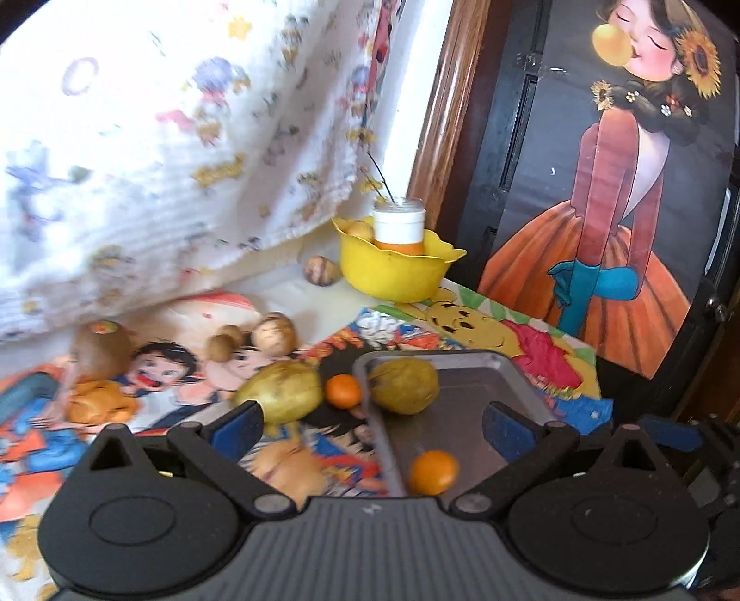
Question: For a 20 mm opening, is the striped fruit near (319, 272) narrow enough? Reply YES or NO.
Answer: NO

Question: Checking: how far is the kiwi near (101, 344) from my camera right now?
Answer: Maybe 23.4 cm.

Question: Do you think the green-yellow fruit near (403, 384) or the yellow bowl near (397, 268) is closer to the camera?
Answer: The green-yellow fruit, it seems.

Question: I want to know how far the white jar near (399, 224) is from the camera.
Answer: The white jar near (399, 224) sits about 49.7 cm away.

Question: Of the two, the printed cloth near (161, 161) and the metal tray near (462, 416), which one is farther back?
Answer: Probably the metal tray.

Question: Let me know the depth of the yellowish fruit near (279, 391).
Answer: The camera is 25.2 cm from the yellowish fruit near (279, 391).

